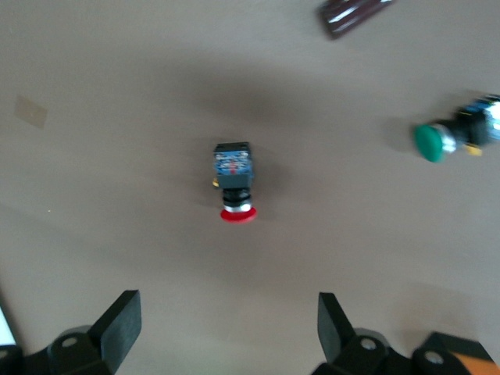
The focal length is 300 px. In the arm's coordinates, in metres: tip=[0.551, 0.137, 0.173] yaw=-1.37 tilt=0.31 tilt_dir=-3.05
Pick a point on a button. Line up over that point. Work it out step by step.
Button: pixel (234, 183)
Going straight down, the gripper lands at: (244, 188)
Error right in the picture ≈ -0.009 m
Error up in the picture ≈ 0.005 m
Picture right, in the arm's axes = (cos(yaw), sin(yaw)) = (cos(-1.37), sin(-1.37)) = (0.199, -0.980)
Picture up, in the arm's axes = (-sin(yaw), cos(yaw)) = (0.980, 0.199)
Move = error right · picture right + error up · picture up = -0.009 · (0.199, -0.980) + 0.005 · (0.980, 0.199) = (0.003, 0.010) m
Goal = tip + move = (0.551, 0.137) + (0.003, 0.010) = (0.554, 0.147) m
Distance to move = √(0.003² + 0.010²) = 0.010 m
Lined up before moving (within 0.02 m)? 0.010 < 0.02, so yes
